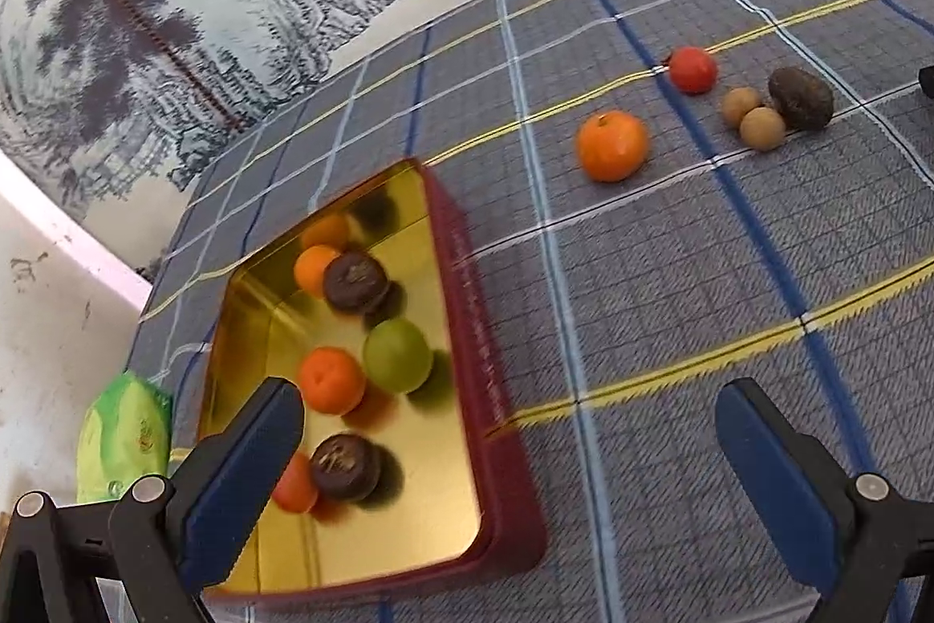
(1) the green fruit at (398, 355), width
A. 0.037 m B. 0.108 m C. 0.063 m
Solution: A.
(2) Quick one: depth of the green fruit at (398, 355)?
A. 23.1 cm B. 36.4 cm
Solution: A.
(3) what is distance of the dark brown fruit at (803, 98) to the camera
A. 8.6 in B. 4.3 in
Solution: A.
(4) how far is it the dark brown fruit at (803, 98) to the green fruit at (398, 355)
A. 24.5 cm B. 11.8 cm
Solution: A.
